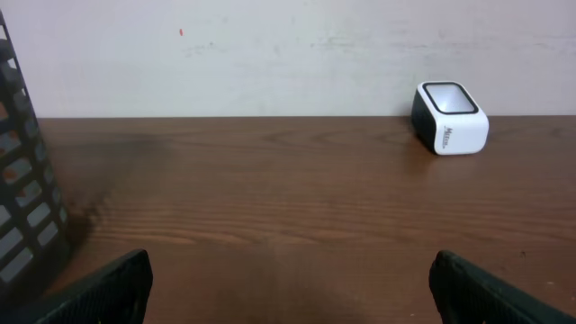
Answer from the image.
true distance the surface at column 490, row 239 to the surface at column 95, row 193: 50.4 cm
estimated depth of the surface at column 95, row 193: 40.4 cm
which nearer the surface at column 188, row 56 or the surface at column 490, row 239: The surface at column 490, row 239
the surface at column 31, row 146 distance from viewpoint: 24.2 cm
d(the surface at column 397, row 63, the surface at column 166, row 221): 48.8 cm
